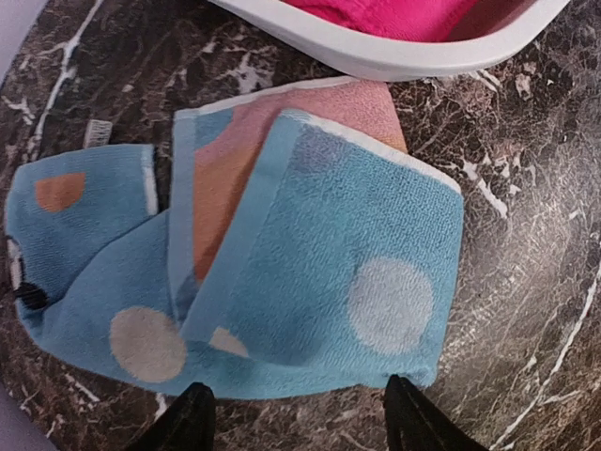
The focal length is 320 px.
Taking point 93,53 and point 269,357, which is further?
point 93,53

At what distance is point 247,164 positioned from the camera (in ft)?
0.482

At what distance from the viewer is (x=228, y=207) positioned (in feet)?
0.483

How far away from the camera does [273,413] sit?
0.178m

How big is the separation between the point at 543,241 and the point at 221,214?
0.585 feet

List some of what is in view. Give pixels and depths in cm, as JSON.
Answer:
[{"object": "spotted blue towel", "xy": [319, 272], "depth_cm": 13.7}]

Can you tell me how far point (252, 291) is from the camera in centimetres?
13.6

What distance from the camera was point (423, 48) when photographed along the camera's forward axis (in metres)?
0.078

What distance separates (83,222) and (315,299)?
0.458 feet

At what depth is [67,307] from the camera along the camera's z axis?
15.3cm

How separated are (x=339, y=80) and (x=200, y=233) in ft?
0.340

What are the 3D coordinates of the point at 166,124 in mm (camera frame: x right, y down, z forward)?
(-75, -61, 175)

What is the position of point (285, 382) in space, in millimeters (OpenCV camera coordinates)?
(-3, 78, 149)

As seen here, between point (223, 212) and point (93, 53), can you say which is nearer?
point (223, 212)

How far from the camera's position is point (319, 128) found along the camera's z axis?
0.466ft

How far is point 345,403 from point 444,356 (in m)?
0.065

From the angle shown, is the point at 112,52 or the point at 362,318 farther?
the point at 112,52

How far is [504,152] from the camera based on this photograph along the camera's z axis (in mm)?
148
